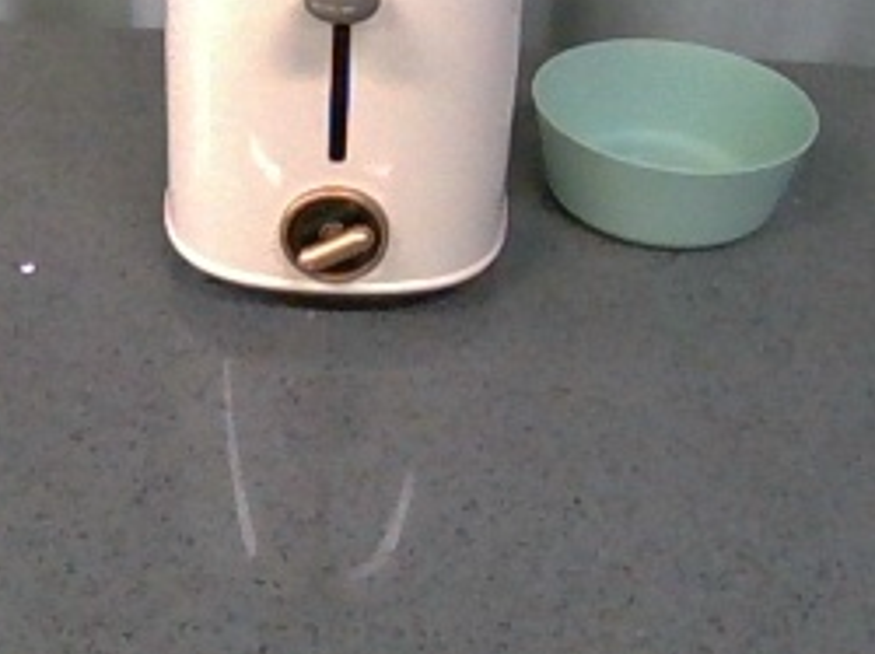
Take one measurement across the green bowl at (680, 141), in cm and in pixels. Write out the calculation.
True size: about 11.3 cm
Opposite edges: (544, 143), (813, 143)
Size in the image = 813 - 544 = 269 px
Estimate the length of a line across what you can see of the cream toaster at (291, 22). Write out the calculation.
True size: about 12.3 cm
Opposite edges: (166, 22), (519, 22)
Size in the image = 519 - 166 = 353 px
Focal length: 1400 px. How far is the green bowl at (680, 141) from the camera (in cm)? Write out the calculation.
Distance = focal length * true size / size in the image = 1400 * 11.3 / 269 = 58.8 cm
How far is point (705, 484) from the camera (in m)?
0.462
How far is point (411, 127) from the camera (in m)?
0.485
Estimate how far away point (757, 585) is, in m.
0.422
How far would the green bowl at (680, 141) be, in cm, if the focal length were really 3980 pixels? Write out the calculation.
Distance = focal length * true size / size in the image = 3980 * 11.3 / 269 = 167.2 cm
